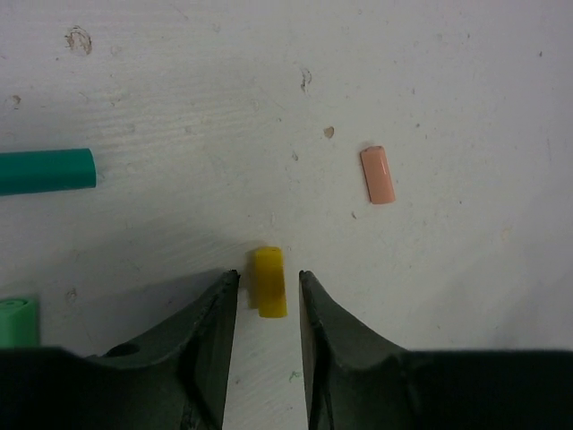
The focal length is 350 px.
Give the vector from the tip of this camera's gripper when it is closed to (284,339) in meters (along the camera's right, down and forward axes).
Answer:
(0.004, 0.036, 0.025)

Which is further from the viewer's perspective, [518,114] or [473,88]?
[518,114]

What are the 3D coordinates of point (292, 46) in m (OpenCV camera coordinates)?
(0.000, -0.076, 0.154)

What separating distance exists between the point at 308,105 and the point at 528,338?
1.172 feet

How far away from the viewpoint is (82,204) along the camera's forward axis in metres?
0.116

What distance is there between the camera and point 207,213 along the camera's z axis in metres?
0.141

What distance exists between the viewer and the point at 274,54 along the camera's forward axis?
15.0cm

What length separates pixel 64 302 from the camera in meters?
0.116

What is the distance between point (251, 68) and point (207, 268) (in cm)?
8.5

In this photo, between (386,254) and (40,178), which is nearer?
(40,178)

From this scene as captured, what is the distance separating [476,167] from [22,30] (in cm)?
26.7

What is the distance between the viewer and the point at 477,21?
0.768 ft

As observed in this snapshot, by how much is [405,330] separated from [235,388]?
0.405 feet

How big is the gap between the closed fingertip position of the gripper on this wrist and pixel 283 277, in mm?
8

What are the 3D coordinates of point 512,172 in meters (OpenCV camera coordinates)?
(0.185, -0.038, 0.291)

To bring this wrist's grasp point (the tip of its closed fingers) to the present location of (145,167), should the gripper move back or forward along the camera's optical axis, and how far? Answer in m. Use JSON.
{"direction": "back", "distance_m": 0.023}

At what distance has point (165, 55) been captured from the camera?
4.90 inches

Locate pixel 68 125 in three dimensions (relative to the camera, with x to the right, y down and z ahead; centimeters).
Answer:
(-7.2, -2.9, 11.1)

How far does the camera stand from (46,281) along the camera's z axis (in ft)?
0.370

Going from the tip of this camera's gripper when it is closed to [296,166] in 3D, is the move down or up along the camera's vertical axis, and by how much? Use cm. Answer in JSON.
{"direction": "up", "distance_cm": 4.9}

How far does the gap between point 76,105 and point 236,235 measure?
7.4 cm

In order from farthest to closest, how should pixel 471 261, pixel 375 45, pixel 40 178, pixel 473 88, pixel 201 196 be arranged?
pixel 471 261
pixel 473 88
pixel 375 45
pixel 201 196
pixel 40 178

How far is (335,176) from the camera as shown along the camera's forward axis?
0.585ft

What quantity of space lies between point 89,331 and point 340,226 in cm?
12.1

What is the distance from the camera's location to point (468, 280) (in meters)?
0.272

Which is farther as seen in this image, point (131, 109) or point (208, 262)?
point (208, 262)

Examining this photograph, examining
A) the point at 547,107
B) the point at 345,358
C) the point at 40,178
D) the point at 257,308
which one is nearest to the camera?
the point at 345,358
